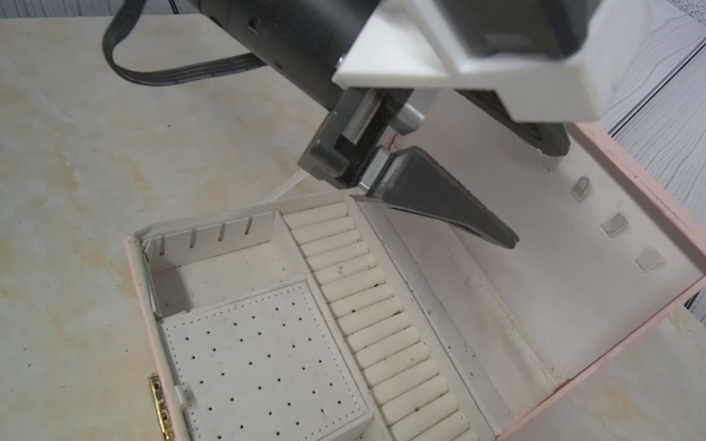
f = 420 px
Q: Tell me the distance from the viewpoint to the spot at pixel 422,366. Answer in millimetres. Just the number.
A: 320
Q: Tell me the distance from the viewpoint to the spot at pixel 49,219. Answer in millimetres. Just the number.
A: 399
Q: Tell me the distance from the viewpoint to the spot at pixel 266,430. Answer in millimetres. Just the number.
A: 270
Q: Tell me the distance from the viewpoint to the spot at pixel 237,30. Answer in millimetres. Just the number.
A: 168
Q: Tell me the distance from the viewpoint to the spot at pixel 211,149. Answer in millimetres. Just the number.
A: 480
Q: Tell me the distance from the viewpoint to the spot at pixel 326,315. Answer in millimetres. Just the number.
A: 320
